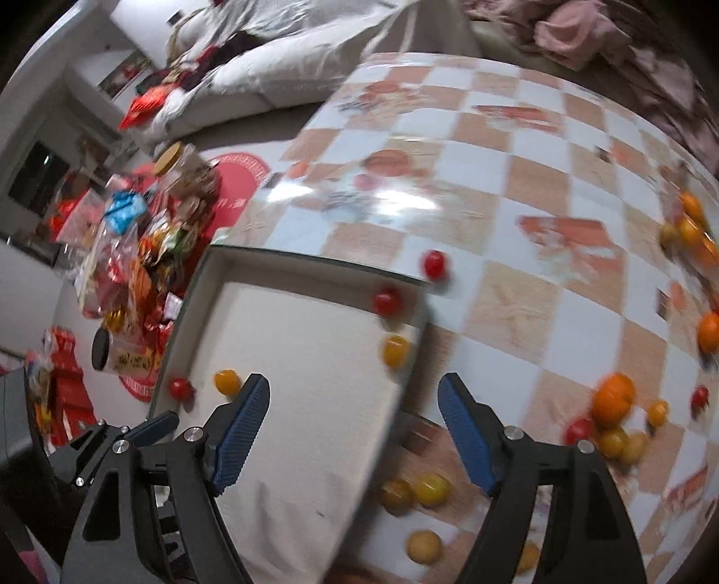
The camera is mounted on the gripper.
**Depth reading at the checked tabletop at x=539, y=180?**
19.2 centimetres

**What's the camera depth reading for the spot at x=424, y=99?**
26.8 centimetres

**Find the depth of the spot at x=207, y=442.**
6.9 centimetres

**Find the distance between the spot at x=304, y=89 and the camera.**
89.5 centimetres

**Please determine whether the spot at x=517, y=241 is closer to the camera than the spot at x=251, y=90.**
yes

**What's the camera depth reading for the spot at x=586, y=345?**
14.5 centimetres

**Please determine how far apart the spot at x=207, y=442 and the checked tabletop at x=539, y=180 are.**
29.5 centimetres

